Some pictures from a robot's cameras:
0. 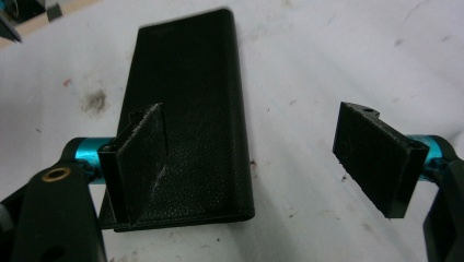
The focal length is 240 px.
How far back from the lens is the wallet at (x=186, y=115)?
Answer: The z-distance from the camera to the wallet at (x=186, y=115) is 168 mm.
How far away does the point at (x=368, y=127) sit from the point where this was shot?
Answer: Judging by eye, the point at (x=368, y=127) is 85 mm from the camera.
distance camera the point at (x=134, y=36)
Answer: The depth of the point at (x=134, y=36) is 258 mm.
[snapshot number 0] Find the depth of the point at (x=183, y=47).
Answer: The point at (x=183, y=47) sits 205 mm from the camera.
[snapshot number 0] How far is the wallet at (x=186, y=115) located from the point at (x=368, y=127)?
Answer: In the real scene, the wallet at (x=186, y=115) and the point at (x=368, y=127) are separated by 117 mm, point to point.
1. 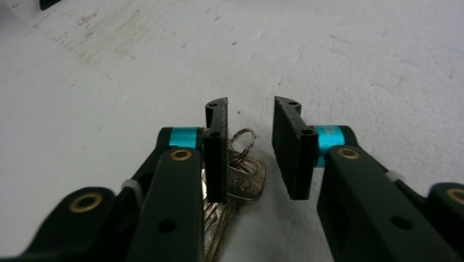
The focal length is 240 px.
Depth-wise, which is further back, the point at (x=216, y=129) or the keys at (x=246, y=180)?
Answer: Between the point at (x=216, y=129) and the keys at (x=246, y=180), the object deeper in the scene is the keys at (x=246, y=180).
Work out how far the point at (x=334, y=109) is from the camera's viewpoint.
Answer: The depth of the point at (x=334, y=109) is 114 mm.
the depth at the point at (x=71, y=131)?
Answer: From the lens, the point at (x=71, y=131) is about 159 mm away.
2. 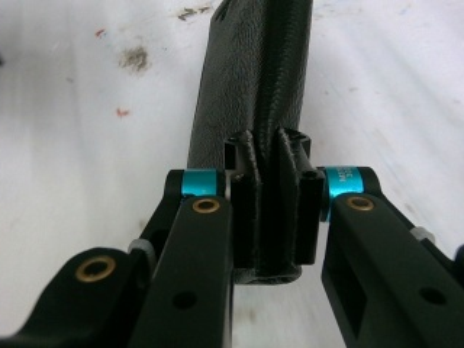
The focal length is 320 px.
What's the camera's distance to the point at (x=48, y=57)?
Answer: The z-distance from the camera to the point at (x=48, y=57) is 274 mm.
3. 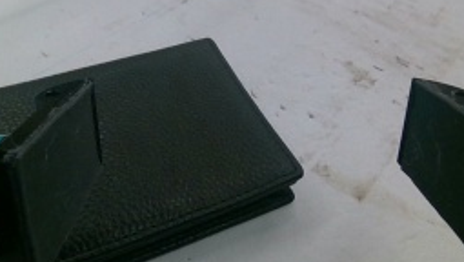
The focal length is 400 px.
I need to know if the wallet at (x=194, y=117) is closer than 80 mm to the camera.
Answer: no
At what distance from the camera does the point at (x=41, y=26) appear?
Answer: The range from the camera to the point at (x=41, y=26) is 228 mm.
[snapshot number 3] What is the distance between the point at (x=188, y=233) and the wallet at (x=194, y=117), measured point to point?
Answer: Between the point at (x=188, y=233) and the wallet at (x=194, y=117), the distance is 48 mm.
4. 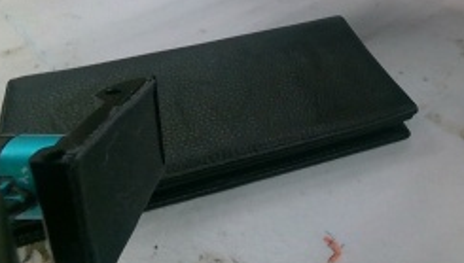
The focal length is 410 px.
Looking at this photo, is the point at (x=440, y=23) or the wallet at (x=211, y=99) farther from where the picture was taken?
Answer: Comparing how far the point at (x=440, y=23) and the wallet at (x=211, y=99) are from the camera, the farther is the point at (x=440, y=23).
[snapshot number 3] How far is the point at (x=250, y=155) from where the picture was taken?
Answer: The range from the camera to the point at (x=250, y=155) is 156 mm.
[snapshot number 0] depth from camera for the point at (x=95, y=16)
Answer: The range from the camera to the point at (x=95, y=16) is 295 mm.
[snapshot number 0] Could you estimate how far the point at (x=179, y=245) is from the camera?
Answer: The depth of the point at (x=179, y=245) is 143 mm.
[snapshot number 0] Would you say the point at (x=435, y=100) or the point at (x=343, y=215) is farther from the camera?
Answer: Of the point at (x=435, y=100) and the point at (x=343, y=215), the one sitting further away is the point at (x=435, y=100).
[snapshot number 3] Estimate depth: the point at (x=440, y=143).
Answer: The scene depth at the point at (x=440, y=143) is 92 mm.
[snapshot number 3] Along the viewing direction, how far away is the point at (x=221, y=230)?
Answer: The depth of the point at (x=221, y=230) is 152 mm.
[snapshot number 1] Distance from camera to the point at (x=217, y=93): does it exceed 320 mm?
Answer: no
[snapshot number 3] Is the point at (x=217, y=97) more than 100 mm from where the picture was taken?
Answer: yes
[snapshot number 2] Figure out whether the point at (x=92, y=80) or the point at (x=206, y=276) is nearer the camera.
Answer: Of the point at (x=206, y=276) and the point at (x=92, y=80), the camera is closer to the point at (x=206, y=276).
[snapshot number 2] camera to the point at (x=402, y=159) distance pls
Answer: Looking through the camera, the point at (x=402, y=159) is about 200 mm away.
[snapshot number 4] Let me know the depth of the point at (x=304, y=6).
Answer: Looking through the camera, the point at (x=304, y=6) is about 292 mm away.
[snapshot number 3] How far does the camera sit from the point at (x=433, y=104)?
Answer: The z-distance from the camera to the point at (x=433, y=104) is 94 mm.
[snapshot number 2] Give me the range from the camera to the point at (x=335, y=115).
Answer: Along the camera's viewing axis, the point at (x=335, y=115) is 219 mm out.
